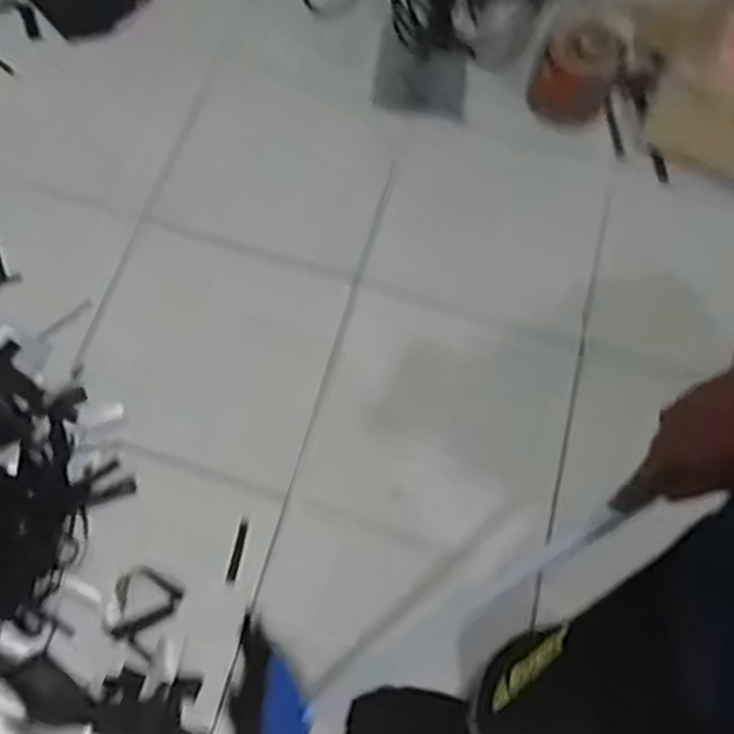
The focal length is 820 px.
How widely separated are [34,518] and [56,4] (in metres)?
1.16

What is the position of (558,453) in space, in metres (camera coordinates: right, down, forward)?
(0.288, 0.127, 1.289)

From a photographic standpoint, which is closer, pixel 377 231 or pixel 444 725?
pixel 444 725

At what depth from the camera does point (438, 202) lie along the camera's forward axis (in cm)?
198.6

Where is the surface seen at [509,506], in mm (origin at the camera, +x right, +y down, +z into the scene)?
(214, 210, 1300)

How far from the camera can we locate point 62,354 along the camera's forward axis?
53.36 inches

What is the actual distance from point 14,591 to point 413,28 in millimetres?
1155

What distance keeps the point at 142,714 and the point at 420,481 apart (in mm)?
515

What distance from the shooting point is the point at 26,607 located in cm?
119.5

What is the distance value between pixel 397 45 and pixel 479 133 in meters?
0.29

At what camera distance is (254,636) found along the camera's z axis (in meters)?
1.23

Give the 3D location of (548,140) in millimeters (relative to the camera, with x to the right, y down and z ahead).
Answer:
(396, -500, 1803)

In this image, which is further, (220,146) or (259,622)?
(220,146)

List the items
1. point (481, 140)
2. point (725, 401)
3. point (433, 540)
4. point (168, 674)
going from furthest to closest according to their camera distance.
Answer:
point (481, 140) → point (433, 540) → point (168, 674) → point (725, 401)

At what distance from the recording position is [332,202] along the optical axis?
2011 mm

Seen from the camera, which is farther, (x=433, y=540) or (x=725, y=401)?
(x=433, y=540)

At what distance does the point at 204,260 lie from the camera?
1.45m

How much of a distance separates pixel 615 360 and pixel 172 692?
83.5 cm

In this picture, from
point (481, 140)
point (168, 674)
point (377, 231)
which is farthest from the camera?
point (377, 231)

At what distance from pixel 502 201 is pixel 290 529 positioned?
40.53 inches

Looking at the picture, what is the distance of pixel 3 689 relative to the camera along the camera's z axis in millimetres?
1147

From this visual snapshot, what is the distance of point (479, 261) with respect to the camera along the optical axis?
6.849ft

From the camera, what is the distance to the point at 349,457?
127.9cm
